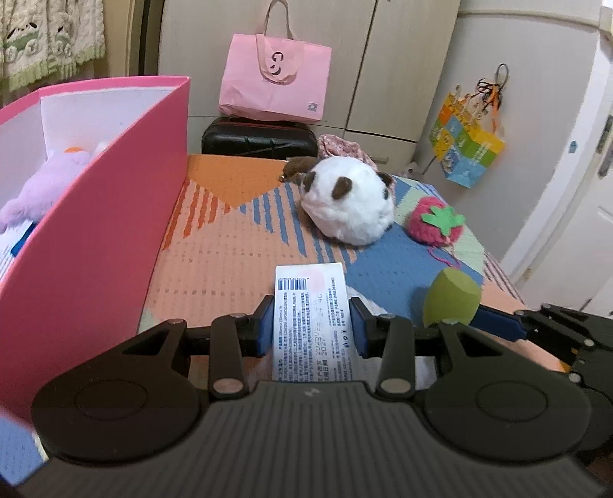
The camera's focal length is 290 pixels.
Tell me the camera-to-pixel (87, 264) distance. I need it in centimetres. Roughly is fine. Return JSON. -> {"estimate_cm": 9}
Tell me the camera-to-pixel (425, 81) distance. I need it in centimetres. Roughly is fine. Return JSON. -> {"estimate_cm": 96}
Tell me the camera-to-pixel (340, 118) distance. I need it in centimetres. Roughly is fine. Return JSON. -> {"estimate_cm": 101}
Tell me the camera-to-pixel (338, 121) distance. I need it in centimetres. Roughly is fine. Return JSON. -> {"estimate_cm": 102}
